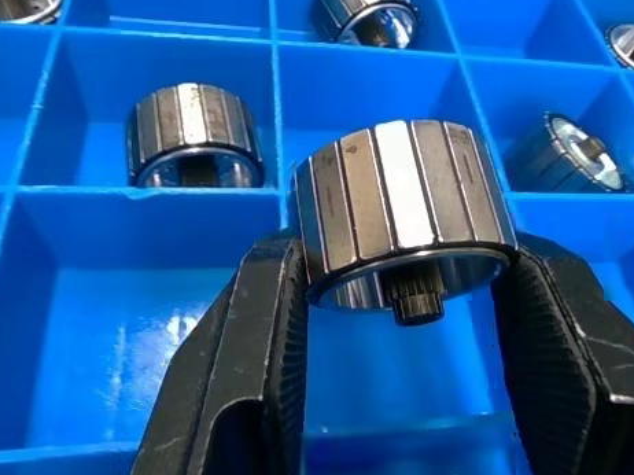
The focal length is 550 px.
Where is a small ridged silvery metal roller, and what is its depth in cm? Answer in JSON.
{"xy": [400, 212], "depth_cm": 8.0}
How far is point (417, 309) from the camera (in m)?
0.086
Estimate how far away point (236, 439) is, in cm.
6.1
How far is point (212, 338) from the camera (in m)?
0.068
